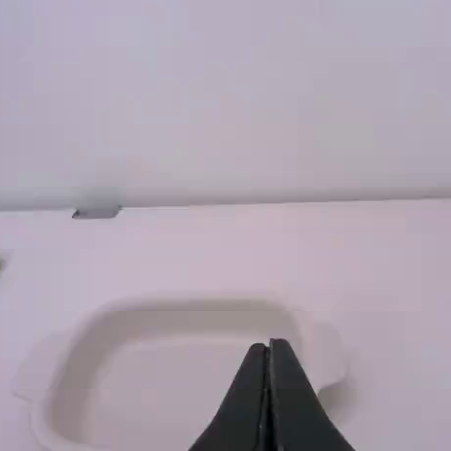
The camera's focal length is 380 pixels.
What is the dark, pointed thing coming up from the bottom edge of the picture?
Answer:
The gripper's closed fingers
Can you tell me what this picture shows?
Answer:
A dark gripper points toward a white oval-cornered dish with handles on a pale surface, with a plain pale wall behind and a small grey piece near the wall.
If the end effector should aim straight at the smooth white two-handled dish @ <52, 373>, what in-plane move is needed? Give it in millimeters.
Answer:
156 mm to the left; 143 mm down
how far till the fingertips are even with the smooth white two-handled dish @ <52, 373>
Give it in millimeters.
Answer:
125 mm
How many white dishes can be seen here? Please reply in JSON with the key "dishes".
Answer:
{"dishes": 1}
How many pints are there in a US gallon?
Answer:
There are eight pints in a US gallon.
